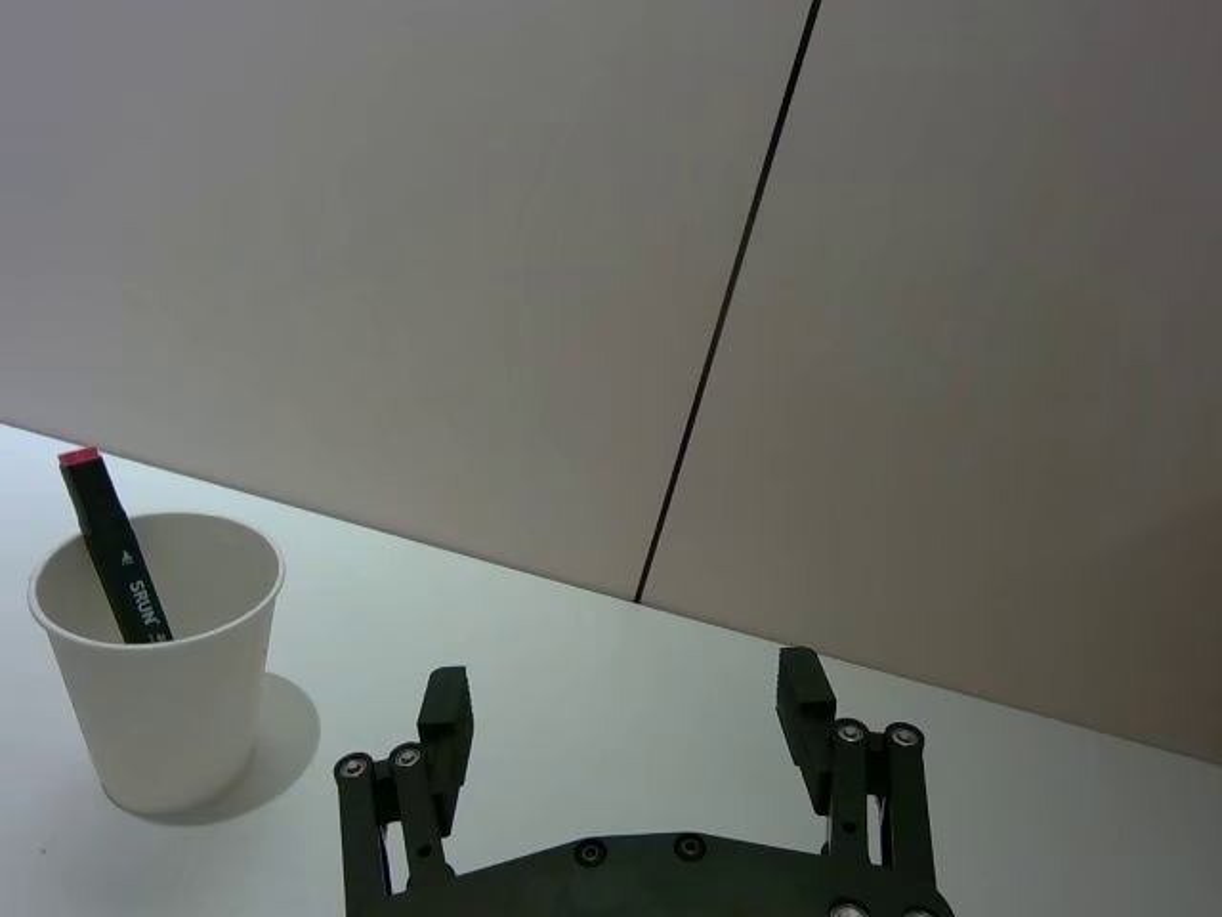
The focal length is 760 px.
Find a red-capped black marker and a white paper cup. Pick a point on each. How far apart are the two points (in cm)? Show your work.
Red-capped black marker: pixel (107, 533), depth ~ 30.0 cm
White paper cup: pixel (167, 711), depth ~ 28.7 cm
Offset in the image plane ~ 7.4 cm
Depth offset = 30.0 - 28.7 = 1.3 cm
Distance = sqrt(offset in the image plane**2 + depth offset**2) = sqrt(7.4**2 + 1.3**2) = 7.5 cm
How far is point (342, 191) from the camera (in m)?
0.43
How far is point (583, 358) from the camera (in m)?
0.45
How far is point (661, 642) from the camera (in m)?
0.50
